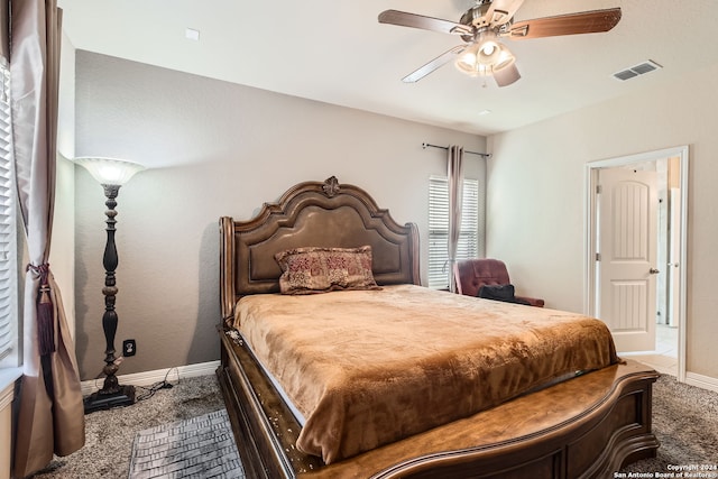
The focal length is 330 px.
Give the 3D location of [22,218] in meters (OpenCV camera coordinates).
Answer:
(-1.74, -0.11, 1.69)

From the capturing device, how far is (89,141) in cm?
266

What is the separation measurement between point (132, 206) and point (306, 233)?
153 cm

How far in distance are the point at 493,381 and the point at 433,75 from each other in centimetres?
266

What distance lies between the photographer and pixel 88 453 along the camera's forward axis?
1.94m

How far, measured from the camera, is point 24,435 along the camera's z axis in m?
1.60

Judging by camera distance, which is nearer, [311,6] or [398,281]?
[311,6]

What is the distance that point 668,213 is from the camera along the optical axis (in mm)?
5109

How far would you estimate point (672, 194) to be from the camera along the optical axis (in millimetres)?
4973

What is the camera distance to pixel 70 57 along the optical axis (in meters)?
2.52

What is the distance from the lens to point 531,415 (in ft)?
4.73

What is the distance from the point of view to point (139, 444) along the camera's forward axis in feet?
6.60

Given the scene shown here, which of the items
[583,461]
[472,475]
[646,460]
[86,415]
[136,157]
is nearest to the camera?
[472,475]

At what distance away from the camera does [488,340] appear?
1587mm

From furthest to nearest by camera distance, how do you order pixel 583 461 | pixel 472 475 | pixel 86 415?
1. pixel 86 415
2. pixel 583 461
3. pixel 472 475

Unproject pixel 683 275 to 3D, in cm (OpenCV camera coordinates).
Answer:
(293, 32, 296)

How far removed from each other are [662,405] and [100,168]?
4.52 metres

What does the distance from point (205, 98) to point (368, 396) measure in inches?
121

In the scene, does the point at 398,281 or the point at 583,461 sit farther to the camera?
the point at 398,281

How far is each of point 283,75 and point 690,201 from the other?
3858 millimetres

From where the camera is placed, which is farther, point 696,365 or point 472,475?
point 696,365

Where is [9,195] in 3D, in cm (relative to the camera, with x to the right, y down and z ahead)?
(-184, -23, 172)

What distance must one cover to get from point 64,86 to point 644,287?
5871 mm
